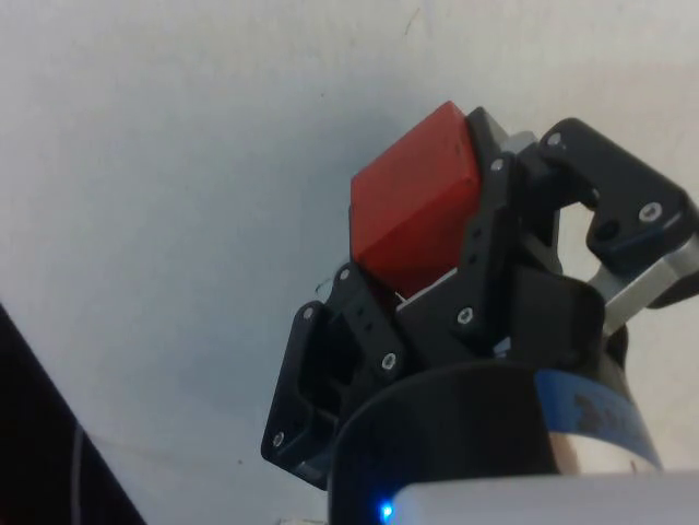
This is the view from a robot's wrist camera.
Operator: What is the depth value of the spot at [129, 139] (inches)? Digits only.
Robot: 14.5
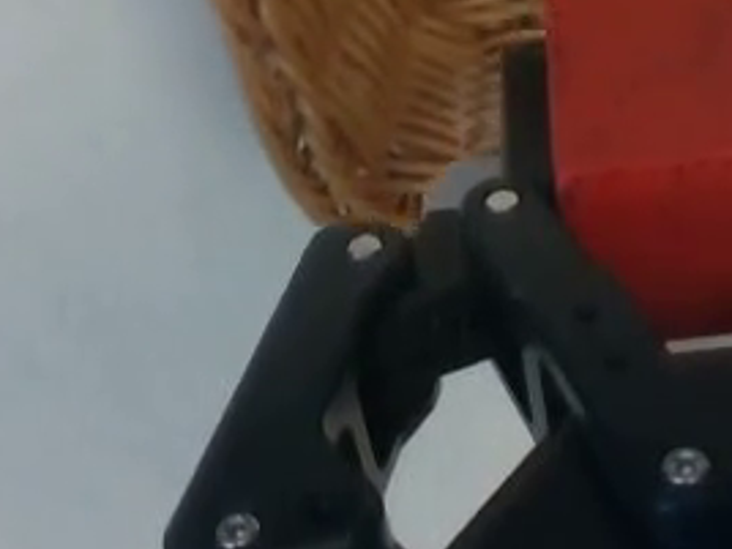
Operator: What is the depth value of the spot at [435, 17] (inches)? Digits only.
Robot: 15.8
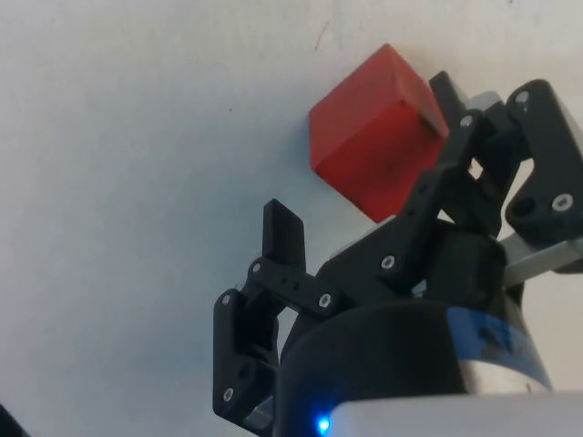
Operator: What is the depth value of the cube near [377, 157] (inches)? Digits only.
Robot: 9.2
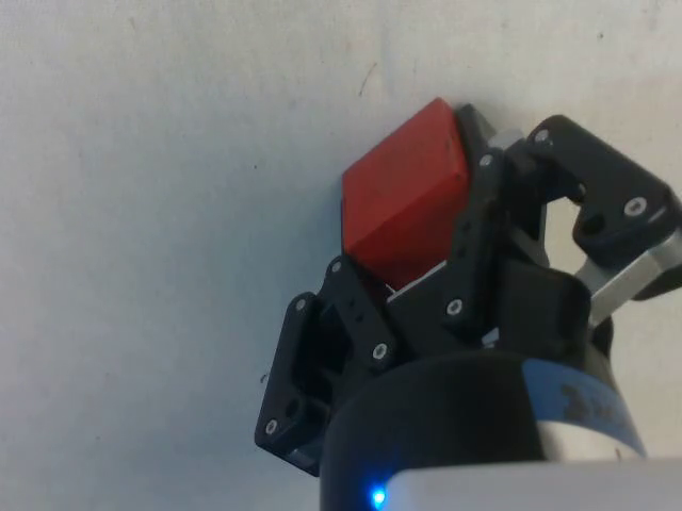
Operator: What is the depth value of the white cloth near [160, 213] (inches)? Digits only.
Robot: 11.0
